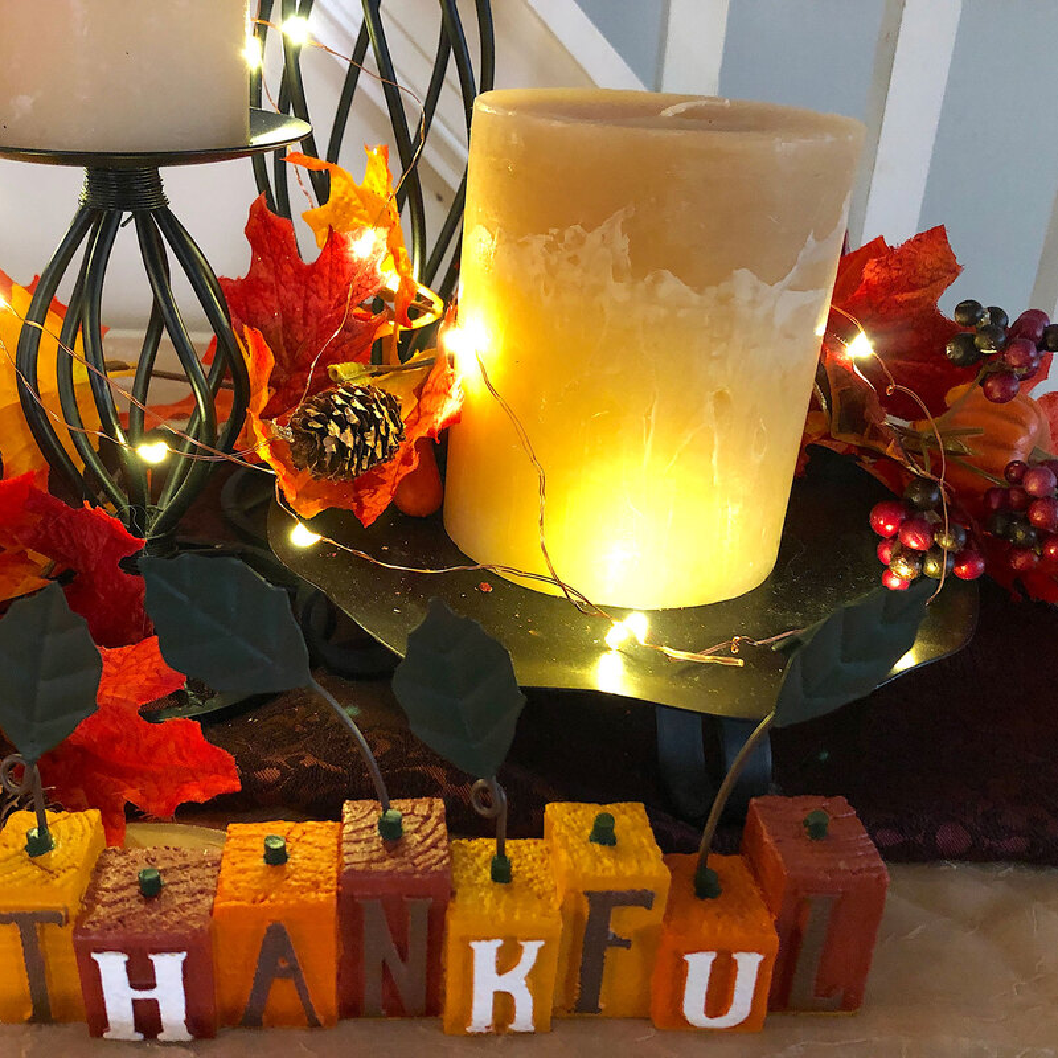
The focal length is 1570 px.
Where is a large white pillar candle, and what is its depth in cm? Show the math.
Position in the image: (643, 335)
Edges: (605, 601), (677, 98)
Apparent size = √((677 − 605)² + (601 − 98)²) = 508 px
Real size ≈ 18.3 cm
Depth = focal length × real size / apparent size = 1570 × 18.3 / 508 = 56.6 cm
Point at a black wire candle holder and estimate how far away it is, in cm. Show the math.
Position in the image: (82, 322)
Edges: (98, 152), (162, 550)
Apparent size = √((162 − 98)² + (550 − 152)²) = 403 px
Real size ≈ 15.3 cm
Depth = focal length × real size / apparent size = 1570 × 15.3 / 403 = 59.6 cm
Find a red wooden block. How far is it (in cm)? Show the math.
Position in the image: (393, 910)
Edges: (388, 1015), (400, 800)
Apparent size = √((400 − 388)² + (1015 − 800)²) = 215 px
Real size ≈ 6.6 cm
Depth = focal length × real size / apparent size = 1570 × 6.6 / 215 = 48.2 cm
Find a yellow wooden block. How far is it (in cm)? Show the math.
Position in the image: (605, 907)
Edges: (602, 806), (611, 1015)
Apparent size = √((611 − 602)² + (1015 − 806)²) = 209 px
Real size ≈ 6.5 cm
Depth = focal length × real size / apparent size = 1570 × 6.5 / 209 = 48.8 cm
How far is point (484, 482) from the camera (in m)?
0.612
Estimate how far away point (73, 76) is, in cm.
52.9
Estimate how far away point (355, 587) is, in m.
0.595
